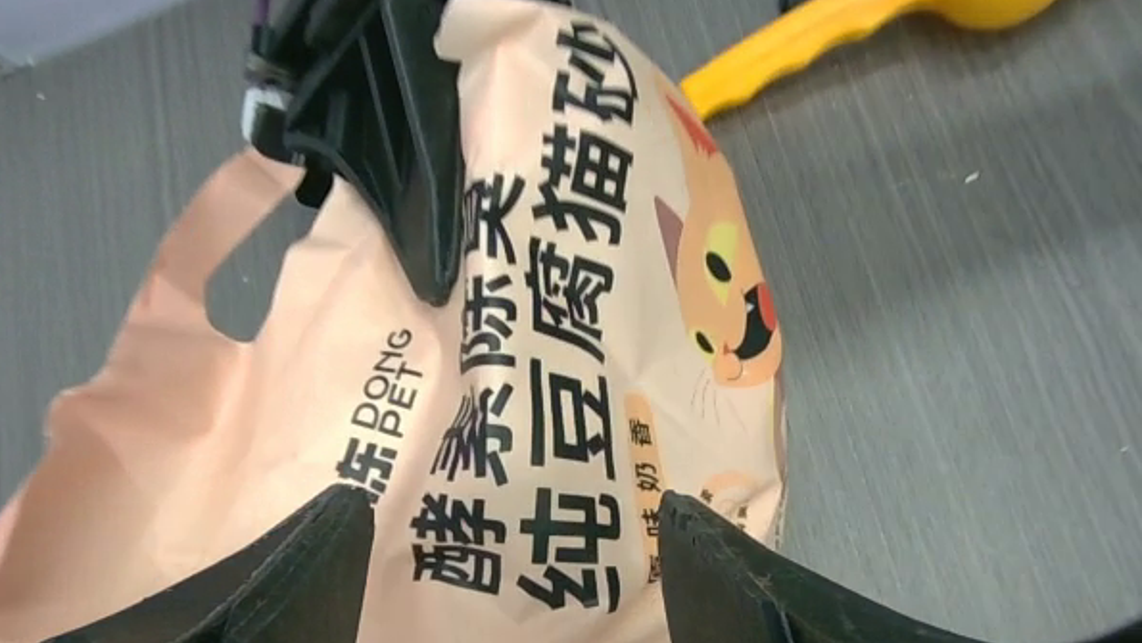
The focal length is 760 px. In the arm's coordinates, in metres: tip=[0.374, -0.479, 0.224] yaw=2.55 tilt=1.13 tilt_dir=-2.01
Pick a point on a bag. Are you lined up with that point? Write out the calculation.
Bag: pixel (594, 373)
Spot straight below the gripper: (548, 521)
Offset right in the image ≈ 0.008 m
Offset up in the image ≈ 0.039 m
Image right, in the arm's axes = (cos(yaw), sin(yaw)) = (cos(2.55), sin(2.55)) = (-0.830, 0.558)
Image up, in the arm's axes = (-sin(yaw), cos(yaw)) = (-0.558, -0.830)
Move = offset right × image right + offset up × image up = 0.008 × (-0.830, 0.558) + 0.039 × (-0.558, -0.830) = (-0.028, -0.028) m
Goal = tip + move = (0.374, -0.479) + (-0.028, -0.028) = (0.346, -0.507) m
Length of the move = √((-0.028)² + (-0.028)²) = 0.040 m
Lined up (within 0.02 m)? 0.040 ≥ 0.02, so no
